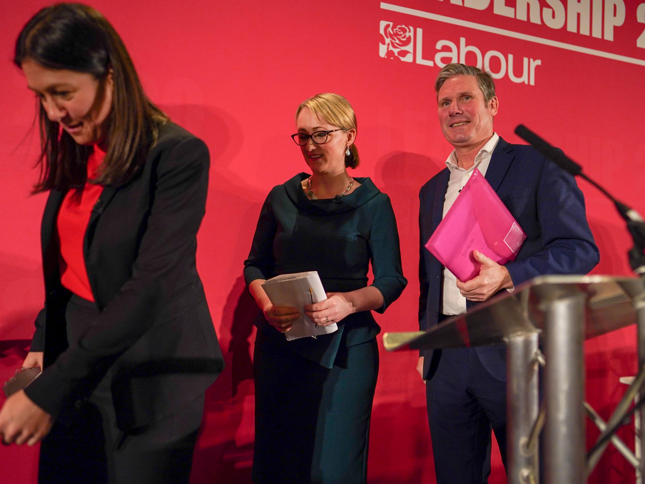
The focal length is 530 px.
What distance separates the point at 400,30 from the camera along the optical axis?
261cm

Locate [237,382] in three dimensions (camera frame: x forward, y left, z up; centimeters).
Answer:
(230, 37, -61)

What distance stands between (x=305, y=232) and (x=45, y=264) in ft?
3.22

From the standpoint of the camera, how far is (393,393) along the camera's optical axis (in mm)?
2633

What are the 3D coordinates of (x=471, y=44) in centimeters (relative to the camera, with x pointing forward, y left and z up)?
(278, -77, 102)

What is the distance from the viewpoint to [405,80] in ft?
8.73

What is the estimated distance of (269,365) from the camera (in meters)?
1.90

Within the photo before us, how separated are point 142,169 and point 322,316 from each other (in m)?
0.86

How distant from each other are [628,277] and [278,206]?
1403 millimetres

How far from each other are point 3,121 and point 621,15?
10.7 feet

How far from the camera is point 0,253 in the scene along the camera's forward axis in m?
1.90

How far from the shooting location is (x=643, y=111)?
3235 millimetres

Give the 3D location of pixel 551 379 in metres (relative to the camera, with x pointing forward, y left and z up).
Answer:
(0.85, -0.36, -0.22)

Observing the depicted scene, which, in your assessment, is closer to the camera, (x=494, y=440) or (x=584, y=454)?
(x=584, y=454)

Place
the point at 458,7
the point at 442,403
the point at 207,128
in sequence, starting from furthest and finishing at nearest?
1. the point at 458,7
2. the point at 207,128
3. the point at 442,403

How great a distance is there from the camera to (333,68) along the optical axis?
8.14 feet

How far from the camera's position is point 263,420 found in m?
1.90

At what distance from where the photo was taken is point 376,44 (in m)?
2.57

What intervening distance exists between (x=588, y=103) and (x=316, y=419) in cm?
240

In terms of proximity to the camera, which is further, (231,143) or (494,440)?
(494,440)

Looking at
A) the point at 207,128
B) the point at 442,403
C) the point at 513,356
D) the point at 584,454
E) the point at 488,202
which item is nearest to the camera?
the point at 584,454

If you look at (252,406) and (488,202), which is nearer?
(488,202)

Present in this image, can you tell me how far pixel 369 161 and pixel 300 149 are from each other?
0.36 m
